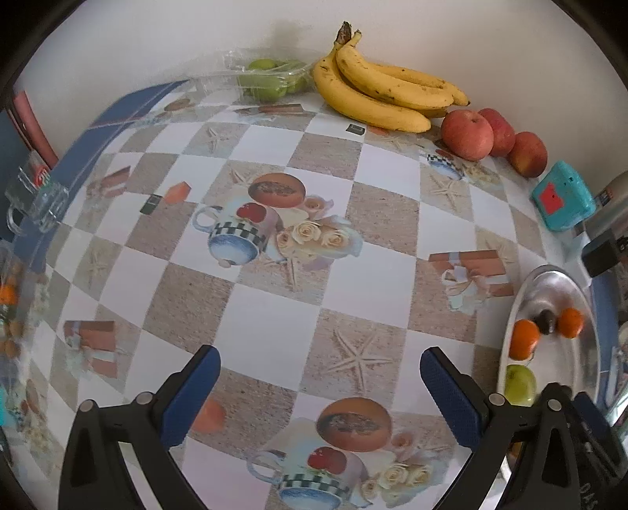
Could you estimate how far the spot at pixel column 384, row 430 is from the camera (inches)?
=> 5.4 inches
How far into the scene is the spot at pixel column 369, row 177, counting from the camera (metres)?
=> 0.215 metres
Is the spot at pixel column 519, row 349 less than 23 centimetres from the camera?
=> yep
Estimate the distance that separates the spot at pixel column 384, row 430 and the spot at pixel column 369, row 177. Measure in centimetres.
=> 21.6 centimetres
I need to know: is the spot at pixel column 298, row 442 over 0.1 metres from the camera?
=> yep
